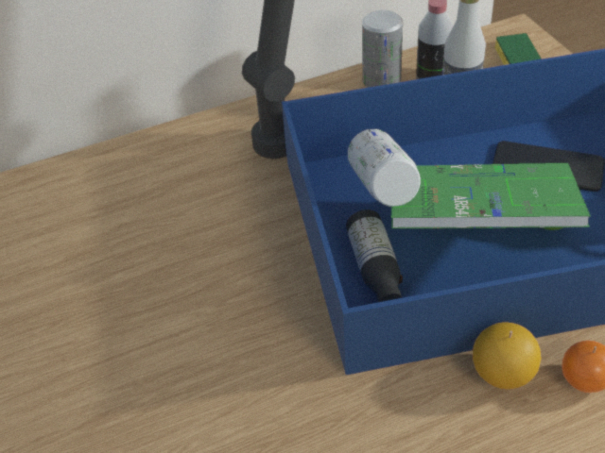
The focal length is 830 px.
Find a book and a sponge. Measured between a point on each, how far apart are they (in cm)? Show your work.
Book: pixel (493, 197), depth ≈ 104.9 cm
Sponge: pixel (516, 48), depth ≈ 141.9 cm
Offset across the image ≈ 29.7 cm
Depth offset = 141.9 − 104.9 = 37.0 cm
Total distance = √(offset across the image² + depth offset²) = √(29.7² + 37.0²) = 47.4 cm
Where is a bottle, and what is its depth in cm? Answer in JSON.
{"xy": [432, 40], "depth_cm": 132.1}
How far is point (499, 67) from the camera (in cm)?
122.1
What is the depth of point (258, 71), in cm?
119.3
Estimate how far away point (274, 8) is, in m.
1.134
